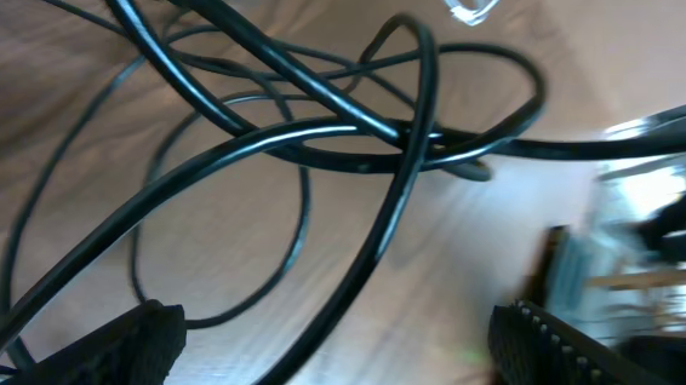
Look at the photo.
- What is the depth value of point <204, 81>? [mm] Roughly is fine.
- 295 millimetres
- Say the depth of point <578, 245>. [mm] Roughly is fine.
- 504 millimetres
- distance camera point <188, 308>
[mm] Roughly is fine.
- 253 millimetres
